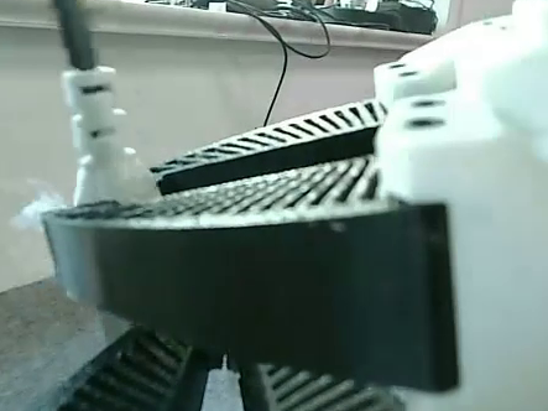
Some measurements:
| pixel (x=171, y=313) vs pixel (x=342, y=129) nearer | pixel (x=171, y=313) |
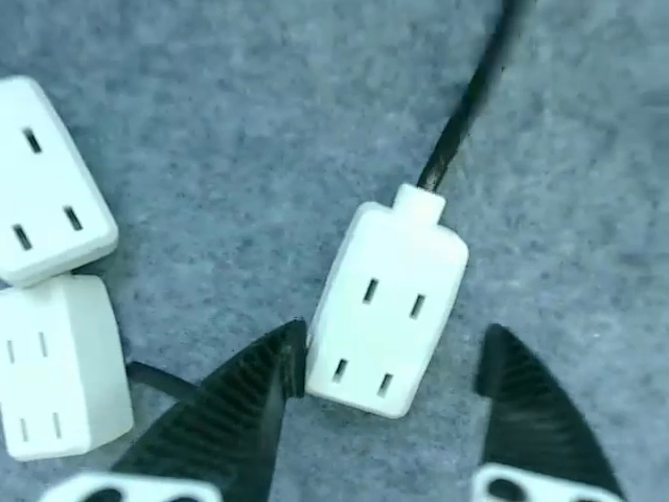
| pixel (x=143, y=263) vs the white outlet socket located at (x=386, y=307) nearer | white outlet socket located at (x=386, y=307) |
